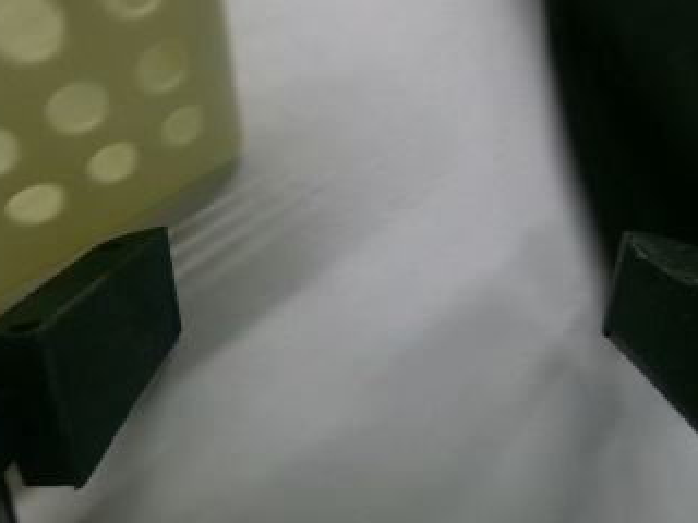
the point at x=566, y=312 → the point at x=356, y=55 length (mm) = 92
camera range to the point at x=360, y=188 (mm) = 120
depth at the point at x=11, y=223 (mm) = 87
3D dist the point at x=651, y=317 to the point at x=11, y=223 (mm) = 113
estimated depth of the point at x=356, y=55 (mm) = 139
sensor-to-point at x=657, y=199 distance (mm) = 113
depth reading for the point at x=531, y=436 (mm) = 97
est. distance the point at x=360, y=188 to the point at x=531, y=436 (mm) = 69
